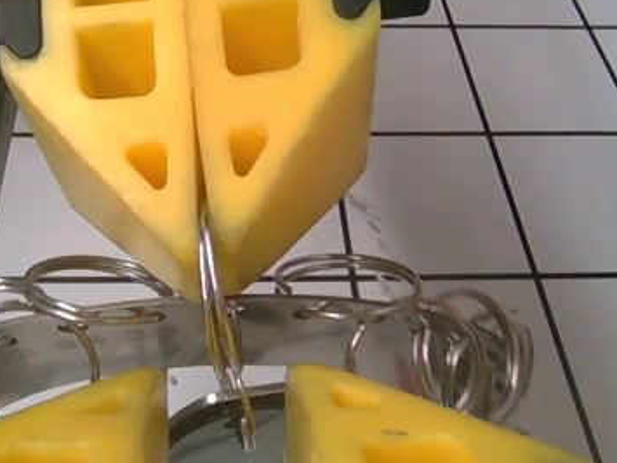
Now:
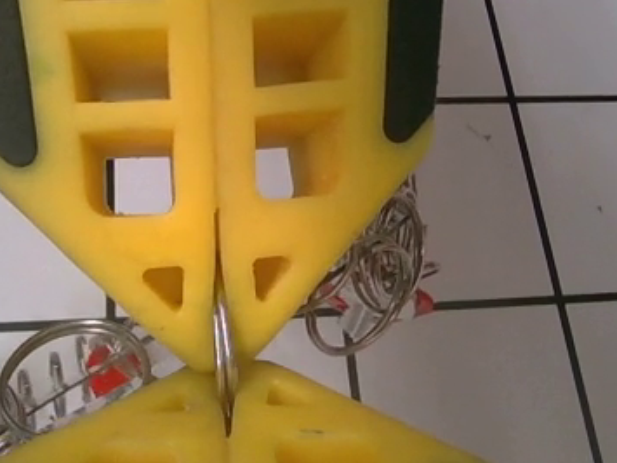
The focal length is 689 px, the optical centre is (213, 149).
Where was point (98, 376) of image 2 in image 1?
out of view
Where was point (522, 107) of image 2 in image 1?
[545, 283]
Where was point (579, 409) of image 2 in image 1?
out of view
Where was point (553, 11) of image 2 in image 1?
[568, 196]
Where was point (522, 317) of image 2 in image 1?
out of view
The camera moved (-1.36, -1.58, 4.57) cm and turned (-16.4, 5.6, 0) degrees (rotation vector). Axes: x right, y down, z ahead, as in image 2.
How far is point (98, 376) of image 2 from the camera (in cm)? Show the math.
Match in image 1: out of view, so can't triangulate
Estimated depth ~ 27.4 cm
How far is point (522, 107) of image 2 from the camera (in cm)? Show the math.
Match in image 1: (545, 283)
Lens distortion: small
With the camera's turn undone = (545, 283) rotated by (16.4, -5.6, 0) degrees = (461, 82)
Disparity in x = 461 - 522 = -61 px
Pixels from centre = 461 - 213 = 248 px
Depth = (focal length * move right - pixels from centre * move ahead) / disparity = (689 * (-1.36) - 248 * 4.57) / (-61) = (-937.04 - 1133.36) / (-61) = -2070.4 / (-61) = 33.9 cm
